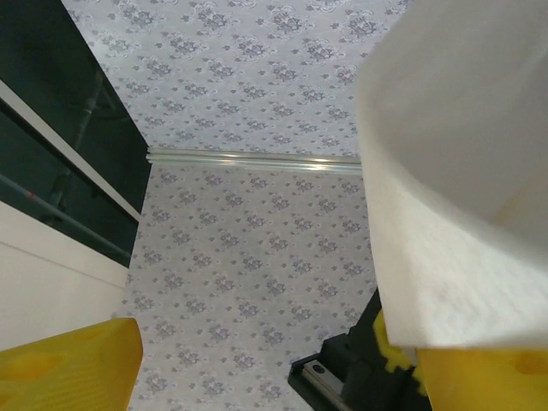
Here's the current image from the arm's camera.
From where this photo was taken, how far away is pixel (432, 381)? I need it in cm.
8.5 cm
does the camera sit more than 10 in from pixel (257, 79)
yep
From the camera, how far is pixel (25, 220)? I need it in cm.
190.3 cm
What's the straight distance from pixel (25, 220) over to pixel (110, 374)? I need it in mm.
2300 mm
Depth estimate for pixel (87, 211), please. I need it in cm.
271.7 cm
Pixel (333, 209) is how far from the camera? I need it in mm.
922 mm
